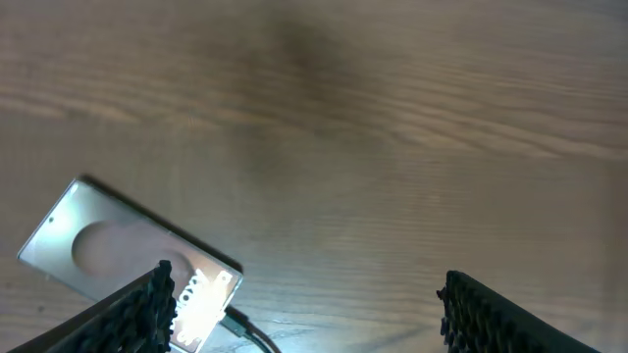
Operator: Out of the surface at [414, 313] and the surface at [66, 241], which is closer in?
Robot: The surface at [66, 241]
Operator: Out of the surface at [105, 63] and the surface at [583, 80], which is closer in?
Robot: The surface at [105, 63]
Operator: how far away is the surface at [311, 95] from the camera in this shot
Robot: 12.5 inches
